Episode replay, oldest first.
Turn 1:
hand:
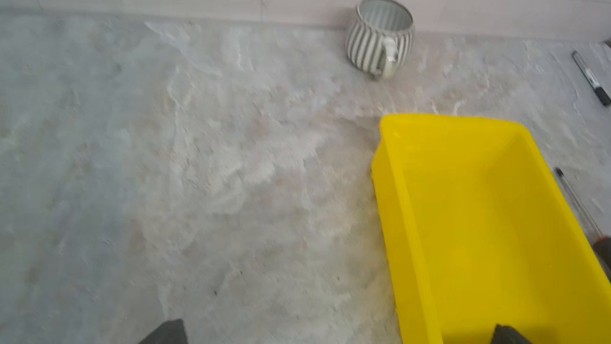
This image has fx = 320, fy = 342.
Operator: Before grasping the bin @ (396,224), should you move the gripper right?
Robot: Yes.
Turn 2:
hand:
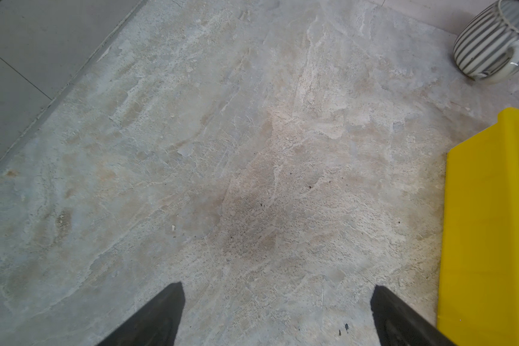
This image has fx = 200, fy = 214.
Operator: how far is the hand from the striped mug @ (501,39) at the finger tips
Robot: 15.4in.
